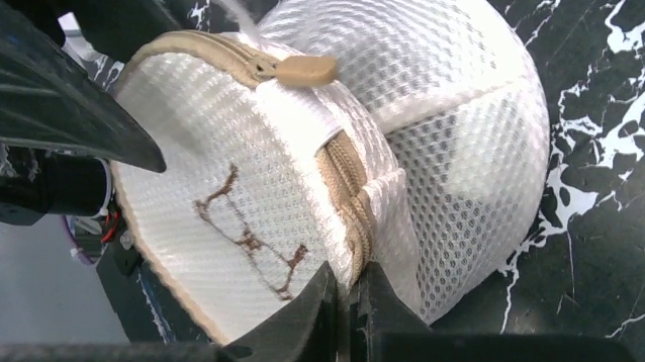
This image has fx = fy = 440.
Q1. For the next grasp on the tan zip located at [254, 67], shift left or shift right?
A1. left

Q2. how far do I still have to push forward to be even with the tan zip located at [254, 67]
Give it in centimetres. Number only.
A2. 3.1

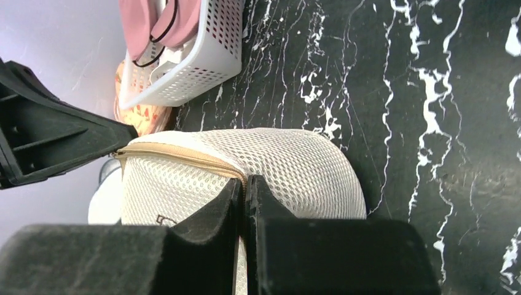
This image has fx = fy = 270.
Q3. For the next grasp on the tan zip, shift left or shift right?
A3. left

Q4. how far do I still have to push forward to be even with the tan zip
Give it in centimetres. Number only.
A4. 2.6

